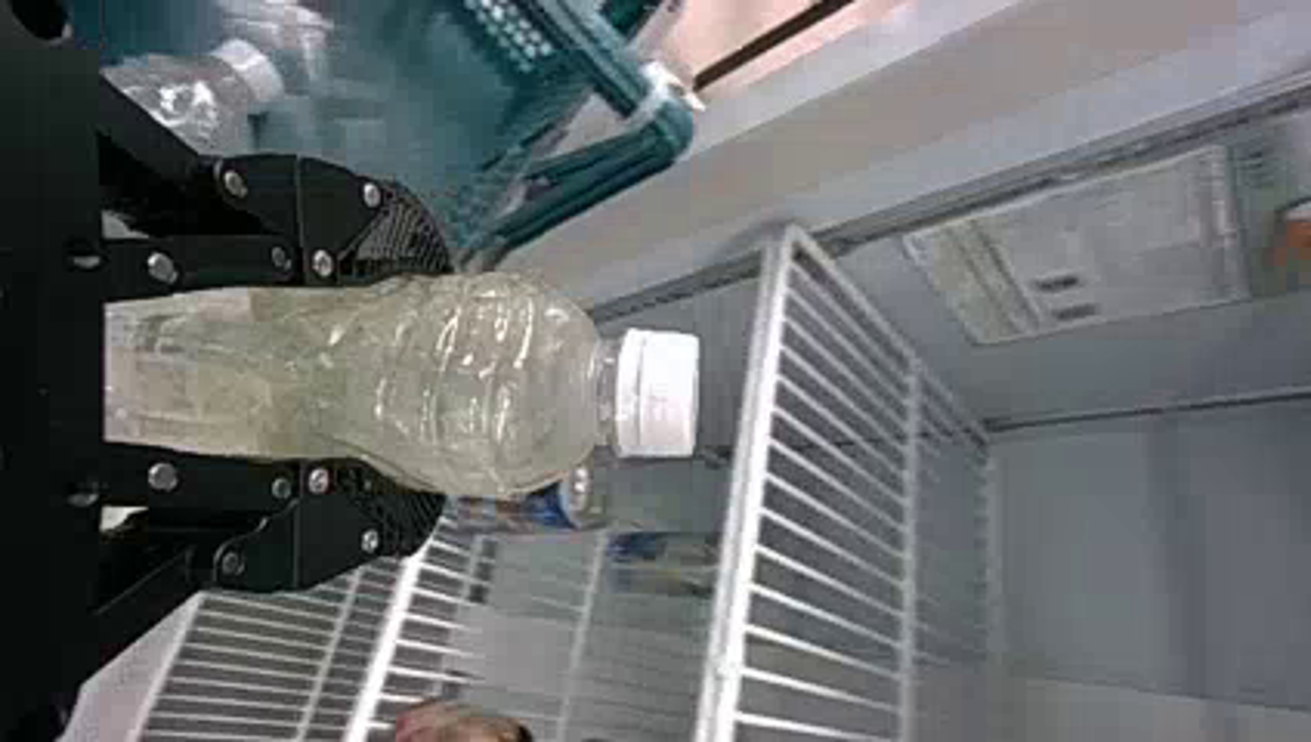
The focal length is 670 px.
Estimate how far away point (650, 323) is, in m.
0.50
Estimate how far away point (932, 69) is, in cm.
27.5
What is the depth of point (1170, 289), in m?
0.37
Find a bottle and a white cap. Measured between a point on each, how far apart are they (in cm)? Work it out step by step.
Bottle: at (449, 378), depth ≈ 14.8 cm
White cap: at (657, 375), depth ≈ 16.2 cm
Offset across the image ≈ 4.5 cm
Depth offset = 16.2 - 14.8 = 1.4 cm
Straight-line distance = sqrt(offset across the image^2 + depth offset^2) = sqrt(4.5^2 + 1.4^2) = 4.7 cm
